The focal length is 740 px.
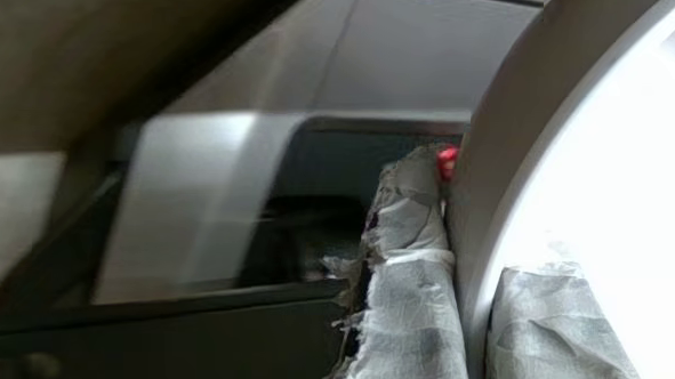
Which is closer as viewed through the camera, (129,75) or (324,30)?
(324,30)

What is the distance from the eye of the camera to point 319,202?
0.53 metres

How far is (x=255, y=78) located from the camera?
0.47m

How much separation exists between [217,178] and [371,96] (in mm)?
117

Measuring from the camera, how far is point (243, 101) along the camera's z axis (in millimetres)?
468

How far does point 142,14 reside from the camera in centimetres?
66.9

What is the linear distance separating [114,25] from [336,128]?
272 millimetres

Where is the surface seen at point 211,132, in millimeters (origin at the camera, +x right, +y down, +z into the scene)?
(-78, -35, 468)

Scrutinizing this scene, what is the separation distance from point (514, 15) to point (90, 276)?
0.35 meters

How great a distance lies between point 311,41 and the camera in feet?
1.56

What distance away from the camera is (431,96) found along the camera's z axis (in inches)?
20.67

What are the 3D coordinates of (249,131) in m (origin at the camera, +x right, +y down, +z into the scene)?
(-0.055, -0.036, 0.472)

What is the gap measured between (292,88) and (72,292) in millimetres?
191

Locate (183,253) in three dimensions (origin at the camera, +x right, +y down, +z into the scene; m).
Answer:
(-0.099, 0.042, 0.481)

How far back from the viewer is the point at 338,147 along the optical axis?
502 mm

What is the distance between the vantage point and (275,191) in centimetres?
49.2

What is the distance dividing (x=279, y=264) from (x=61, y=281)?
15.3 cm

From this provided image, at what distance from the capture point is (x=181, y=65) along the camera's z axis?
1.608 feet

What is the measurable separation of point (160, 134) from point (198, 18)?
25.8 centimetres
